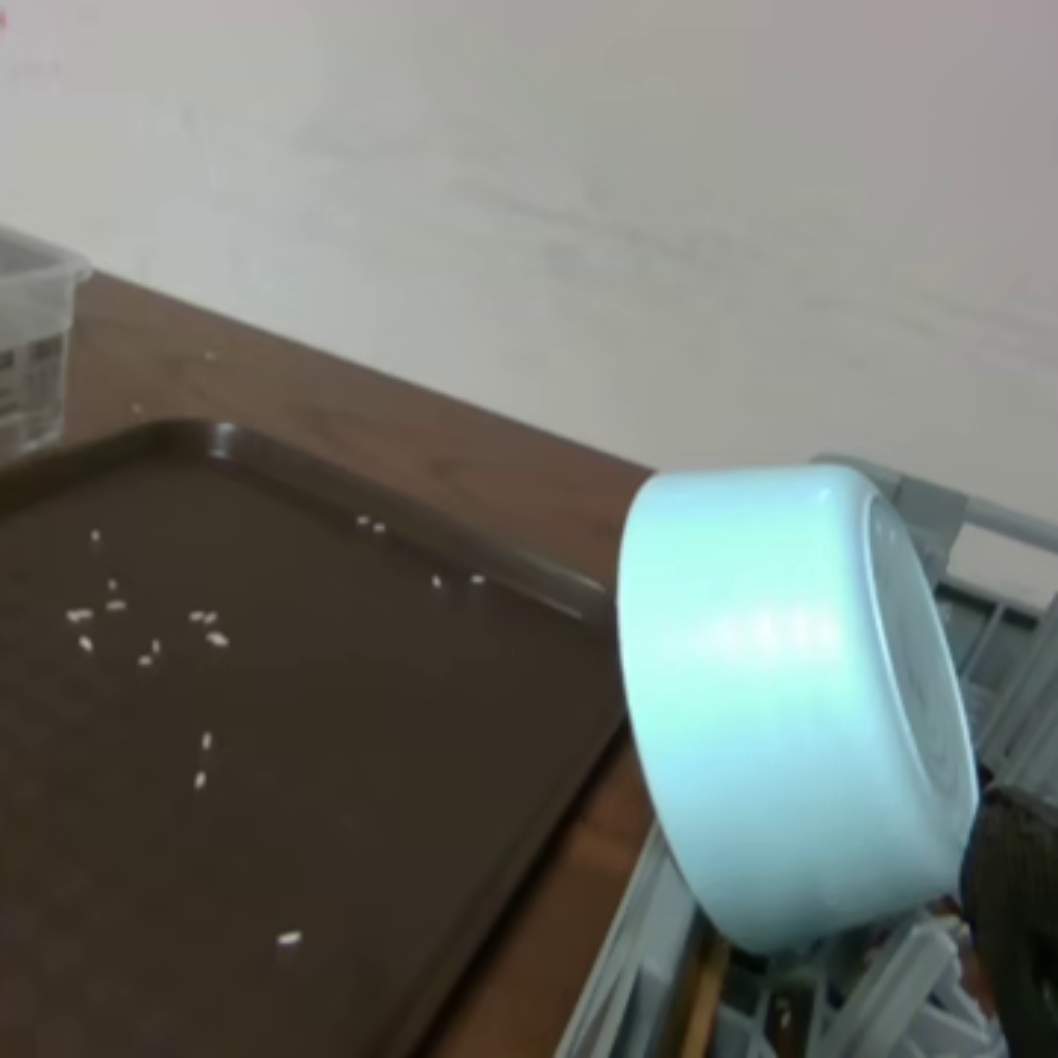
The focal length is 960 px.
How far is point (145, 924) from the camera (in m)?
0.270
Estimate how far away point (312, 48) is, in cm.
62.3
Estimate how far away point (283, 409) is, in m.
0.597
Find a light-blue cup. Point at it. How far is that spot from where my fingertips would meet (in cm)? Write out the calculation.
Where the fingertips would meet: at (477, 875), depth ≈ 9.5 cm
Light-blue cup: at (792, 680), depth ≈ 18.5 cm
Ahead = object depth - fingertip depth = 18.5 - 9.5 = 9.0 cm
Right of the fingertips ≈ 6.1 cm
Down from the fingertips ≈ -0.5 cm
Total distance = √(ahead² + right² + down²) = √(9.0² + 6.1² + (-0.5)²) = 10.9 cm
